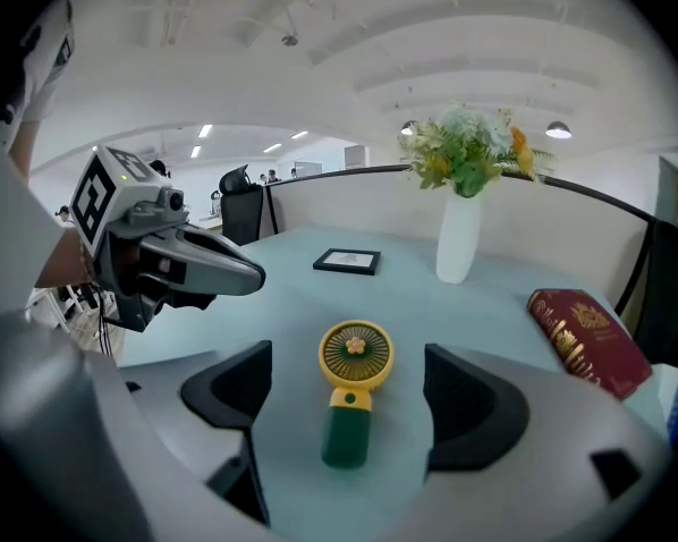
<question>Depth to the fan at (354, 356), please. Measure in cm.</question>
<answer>16.1 cm</answer>
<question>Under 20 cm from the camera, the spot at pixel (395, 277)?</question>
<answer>Nope</answer>
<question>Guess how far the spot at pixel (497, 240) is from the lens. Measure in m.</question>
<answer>0.408 m</answer>
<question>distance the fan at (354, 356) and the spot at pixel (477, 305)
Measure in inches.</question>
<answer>9.8 in</answer>
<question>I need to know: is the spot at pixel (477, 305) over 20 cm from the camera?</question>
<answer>Yep</answer>
